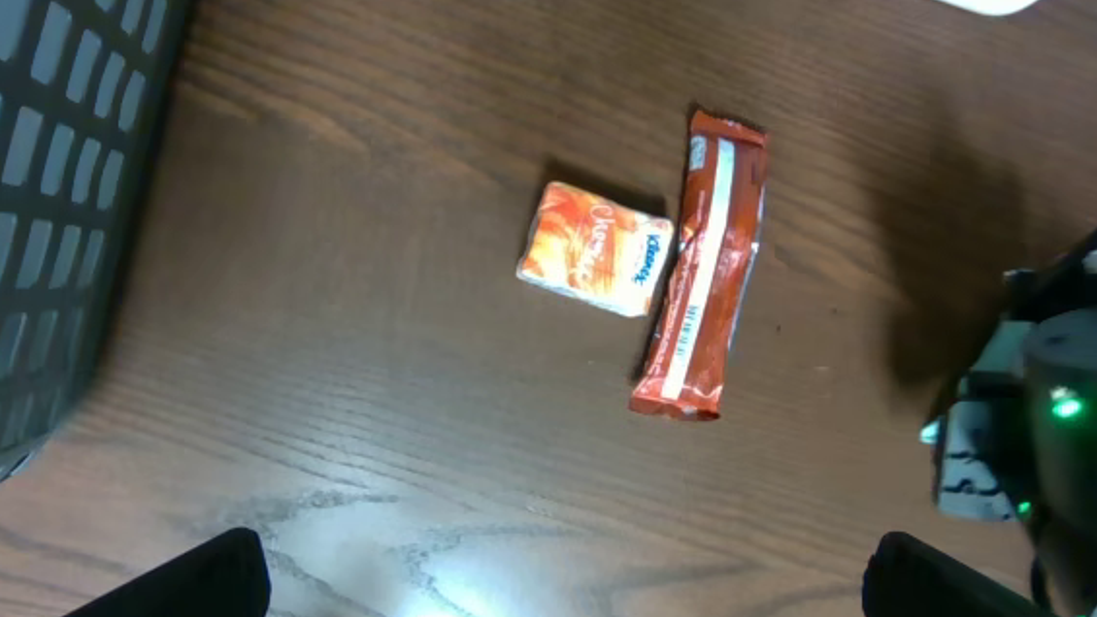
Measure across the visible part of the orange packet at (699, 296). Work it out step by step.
Actual size ≈ 17.1 cm
Edge pixels: (674, 415), (738, 124)
Size in pixels = √((738 − 674)² + (415 − 124)²) = 298 px
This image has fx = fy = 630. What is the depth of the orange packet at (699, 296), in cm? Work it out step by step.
Distance from the camera = focal length × actual size ÷ size in pixels = 630 × 17.1 ÷ 298 = 36.2 cm
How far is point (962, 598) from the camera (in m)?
0.074
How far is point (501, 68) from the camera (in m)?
0.351
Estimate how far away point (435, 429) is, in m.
0.358
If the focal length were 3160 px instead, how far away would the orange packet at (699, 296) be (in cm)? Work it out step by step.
Distance from the camera = focal length × actual size ÷ size in pixels = 3160 × 17.1 ÷ 298 = 181.3 cm
